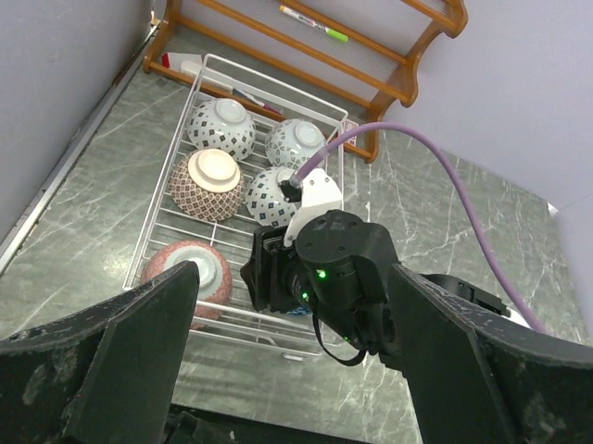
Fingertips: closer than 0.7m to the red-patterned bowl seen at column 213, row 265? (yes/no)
Yes
